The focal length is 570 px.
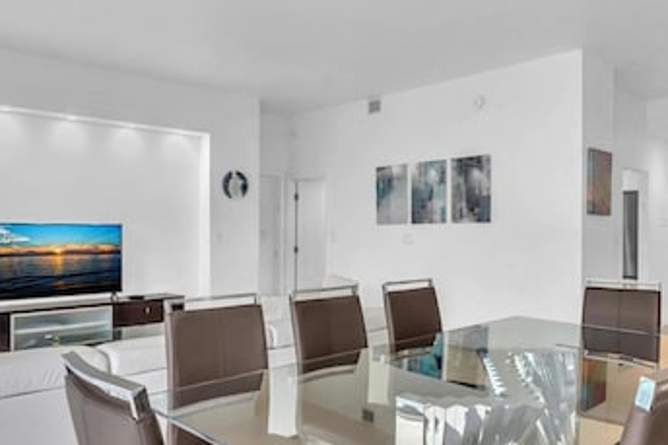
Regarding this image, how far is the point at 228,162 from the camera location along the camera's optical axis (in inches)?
257

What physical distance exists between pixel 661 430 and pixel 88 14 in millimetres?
4399

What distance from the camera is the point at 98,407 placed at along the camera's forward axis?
3.33ft

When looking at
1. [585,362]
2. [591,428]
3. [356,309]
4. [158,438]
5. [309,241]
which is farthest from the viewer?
[309,241]

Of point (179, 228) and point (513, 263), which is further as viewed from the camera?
point (179, 228)

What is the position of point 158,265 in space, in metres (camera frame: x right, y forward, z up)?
(-1.82, 6.22, -0.46)

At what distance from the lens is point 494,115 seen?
209 inches

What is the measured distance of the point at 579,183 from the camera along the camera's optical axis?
4.64 metres

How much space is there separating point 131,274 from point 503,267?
3719 mm

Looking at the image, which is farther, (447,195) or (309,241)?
(309,241)

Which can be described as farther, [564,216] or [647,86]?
[647,86]

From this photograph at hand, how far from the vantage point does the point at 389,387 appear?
7.33 ft

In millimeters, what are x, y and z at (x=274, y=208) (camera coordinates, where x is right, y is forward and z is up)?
(-772, 7917, 175)

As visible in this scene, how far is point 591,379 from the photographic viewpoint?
2.18 metres

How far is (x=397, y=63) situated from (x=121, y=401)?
468cm

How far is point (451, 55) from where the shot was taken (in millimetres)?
4909

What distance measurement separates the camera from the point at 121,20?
171 inches

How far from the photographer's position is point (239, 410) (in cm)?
194

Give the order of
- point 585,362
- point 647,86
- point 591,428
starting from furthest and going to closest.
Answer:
point 647,86, point 585,362, point 591,428

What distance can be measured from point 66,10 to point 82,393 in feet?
12.6

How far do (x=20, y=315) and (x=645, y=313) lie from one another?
4824mm

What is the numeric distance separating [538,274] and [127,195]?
4136 millimetres

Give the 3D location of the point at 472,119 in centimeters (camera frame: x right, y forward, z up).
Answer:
(137, 551, 100)
